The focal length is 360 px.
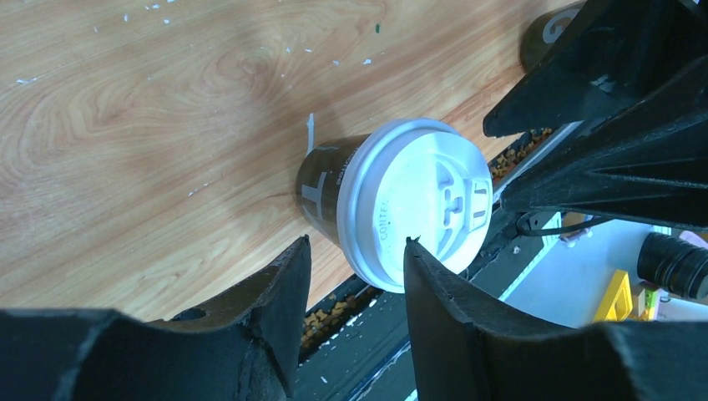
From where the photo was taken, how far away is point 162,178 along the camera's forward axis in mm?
198

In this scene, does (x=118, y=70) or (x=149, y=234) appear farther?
(x=149, y=234)

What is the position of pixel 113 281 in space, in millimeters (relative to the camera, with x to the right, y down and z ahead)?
(-134, 42, 194)

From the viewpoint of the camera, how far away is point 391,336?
322mm

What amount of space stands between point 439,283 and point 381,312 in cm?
22.7

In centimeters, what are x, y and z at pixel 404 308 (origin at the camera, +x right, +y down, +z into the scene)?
(4.0, 9.5, 32.6)

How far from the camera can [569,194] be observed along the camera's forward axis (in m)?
0.152

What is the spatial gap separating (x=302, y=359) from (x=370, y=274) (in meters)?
0.149

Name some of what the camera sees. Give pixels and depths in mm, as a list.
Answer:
- cup [402,205]: 158 mm

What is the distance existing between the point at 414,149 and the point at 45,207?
17.8 centimetres

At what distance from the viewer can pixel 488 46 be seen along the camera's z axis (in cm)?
32.7

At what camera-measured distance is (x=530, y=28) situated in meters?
0.348

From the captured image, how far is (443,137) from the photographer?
0.530 ft

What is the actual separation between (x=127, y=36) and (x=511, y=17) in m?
0.319

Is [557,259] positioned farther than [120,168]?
Yes

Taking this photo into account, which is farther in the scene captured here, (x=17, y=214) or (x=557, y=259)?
(x=557, y=259)

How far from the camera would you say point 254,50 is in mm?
214

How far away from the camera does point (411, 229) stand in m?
0.163
